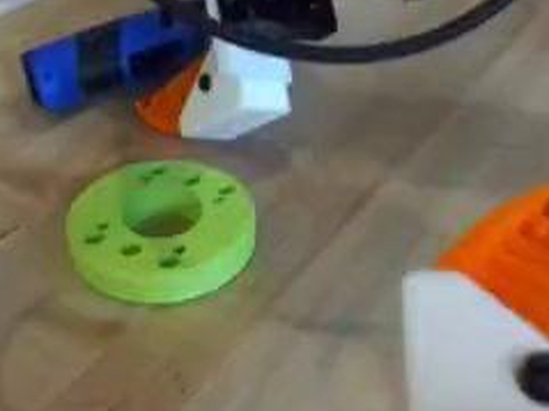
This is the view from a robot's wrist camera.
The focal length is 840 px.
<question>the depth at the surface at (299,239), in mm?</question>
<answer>~430 mm</answer>
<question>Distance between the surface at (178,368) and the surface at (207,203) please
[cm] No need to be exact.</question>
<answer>~9 cm</answer>
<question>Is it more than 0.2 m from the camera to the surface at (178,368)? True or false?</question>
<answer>True</answer>
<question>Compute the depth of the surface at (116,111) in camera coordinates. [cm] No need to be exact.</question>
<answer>~52 cm</answer>
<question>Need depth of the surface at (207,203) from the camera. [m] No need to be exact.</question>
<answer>~0.42 m</answer>
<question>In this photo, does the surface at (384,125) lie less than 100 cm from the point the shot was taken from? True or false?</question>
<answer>True</answer>
